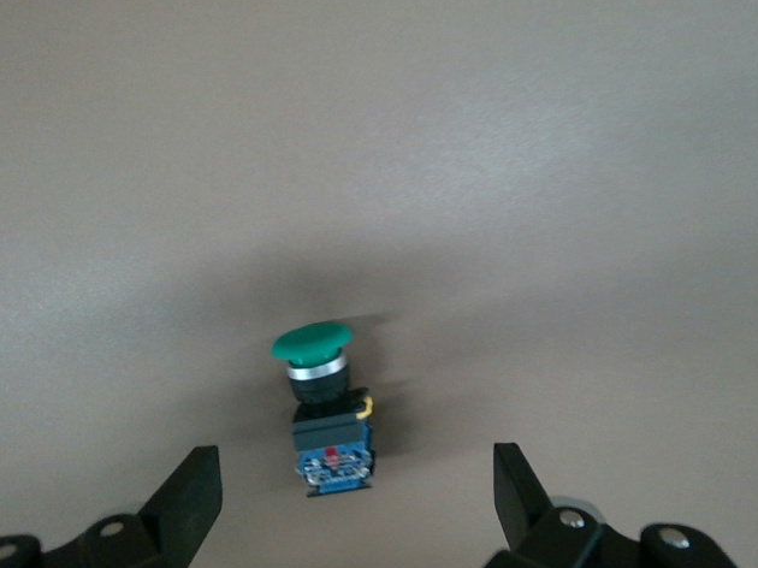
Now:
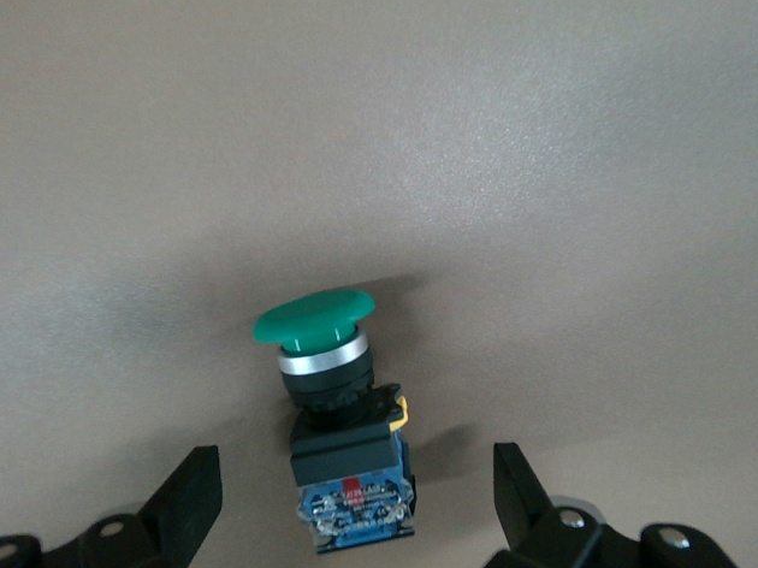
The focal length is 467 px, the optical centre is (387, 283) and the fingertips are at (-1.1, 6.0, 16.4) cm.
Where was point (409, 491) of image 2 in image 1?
[369, 459]
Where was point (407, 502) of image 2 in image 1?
[367, 466]
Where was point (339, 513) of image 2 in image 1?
[322, 470]
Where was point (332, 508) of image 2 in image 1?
[318, 467]
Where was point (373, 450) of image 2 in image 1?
[345, 430]
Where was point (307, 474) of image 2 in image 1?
[302, 444]
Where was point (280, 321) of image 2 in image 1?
[289, 345]
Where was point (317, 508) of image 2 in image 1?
[307, 466]
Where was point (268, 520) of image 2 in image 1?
[274, 475]
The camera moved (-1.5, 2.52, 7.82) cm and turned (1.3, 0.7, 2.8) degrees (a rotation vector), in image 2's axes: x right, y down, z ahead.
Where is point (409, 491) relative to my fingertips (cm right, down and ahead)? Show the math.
In image 1: (369, 459)
Lens distortion: small
Without the rotation = (369, 459) rotated by (-1.3, -0.7, -2.8) degrees = (372, 472)
Parallax in x = 372 - 409 = -37 px
Pixels from centre = 372 - 387 = -15 px
Depth = (focal length * move right - pixels from centre * move ahead) / parallax = (467 * (-1.5) - (-15) * 7.82) / (-37) = (-700.5 - (-117.3)) / (-37) = -583.2 / (-37) = 15.8 cm
Right of the camera = (x - centre x) * depth / focal length = (409 - 387) * 15.8 / 467 = 0.7 cm
Down from the camera = (y - centre y) * depth / focal length = (491 - 283) * 15.8 / 467 = 7.0 cm
Offset = (right, down, depth) - fingertips = (0.7, 7.0, 15.8) - (-1.1, 6.0, 16.4) = (1.8, 1.0, -0.6) cm
If I closed now, would that point be between the fingertips? maybe
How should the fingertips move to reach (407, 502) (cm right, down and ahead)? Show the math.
In image 1: (367, 466)
Lens distortion: small
Without the rotation = (367, 466) rotated by (-1.3, -0.7, -2.8) degrees = (370, 479)
Parallax in x = 370 - 407 = -37 px
Pixels from centre = 370 - 387 = -17 px
Depth = (focal length * move right - pixels from centre * move ahead) / parallax = (467 * (-1.5) - (-17) * 7.82) / (-37) = (-700.5 - (-132.94)) / (-37) = -567.56 / (-37) = 15.3 cm
Right of the camera = (x - centre x) * depth / focal length = (407 - 387) * 15.3 / 467 = 0.7 cm
Down from the camera = (y - centre y) * depth / focal length = (502 - 283) * 15.3 / 467 = 7.2 cm
Offset = (right, down, depth) - fingertips = (0.7, 7.2, 15.3) - (-1.1, 6.0, 16.4) = (1.8, 1.2, -1.1) cm
If I closed now, would that point be between the fingertips? maybe
